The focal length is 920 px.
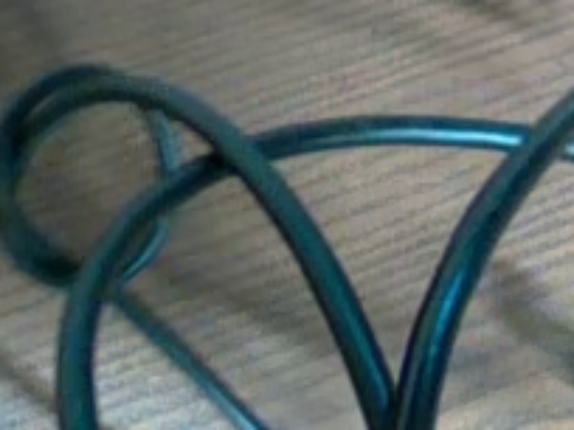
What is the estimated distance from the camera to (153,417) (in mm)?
212

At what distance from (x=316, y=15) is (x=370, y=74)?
0.068 ft

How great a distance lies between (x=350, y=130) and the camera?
0.241 metres

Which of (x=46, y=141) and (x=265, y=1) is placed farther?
(x=265, y=1)

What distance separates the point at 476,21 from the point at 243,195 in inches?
3.29

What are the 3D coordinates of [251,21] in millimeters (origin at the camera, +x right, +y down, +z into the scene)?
(-10, -50, 237)

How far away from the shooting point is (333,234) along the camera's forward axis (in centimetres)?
23.7

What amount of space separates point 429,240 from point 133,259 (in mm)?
78

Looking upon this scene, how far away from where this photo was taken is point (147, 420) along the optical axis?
0.695 feet

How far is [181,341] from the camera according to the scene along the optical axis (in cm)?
21.8

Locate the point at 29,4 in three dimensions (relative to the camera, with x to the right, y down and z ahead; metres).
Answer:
(-0.063, -0.052, 0.216)

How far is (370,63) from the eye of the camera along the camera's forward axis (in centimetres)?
24.8

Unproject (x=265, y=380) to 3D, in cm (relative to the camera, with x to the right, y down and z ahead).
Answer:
(-0.6, 4.0, 22.4)

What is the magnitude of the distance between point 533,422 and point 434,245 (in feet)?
0.168

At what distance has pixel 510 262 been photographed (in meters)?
0.255

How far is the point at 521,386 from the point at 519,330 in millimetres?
14

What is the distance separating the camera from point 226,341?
0.222 metres

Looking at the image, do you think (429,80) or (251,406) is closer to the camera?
(251,406)

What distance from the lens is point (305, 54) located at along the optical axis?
0.242m

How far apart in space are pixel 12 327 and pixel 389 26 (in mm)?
126
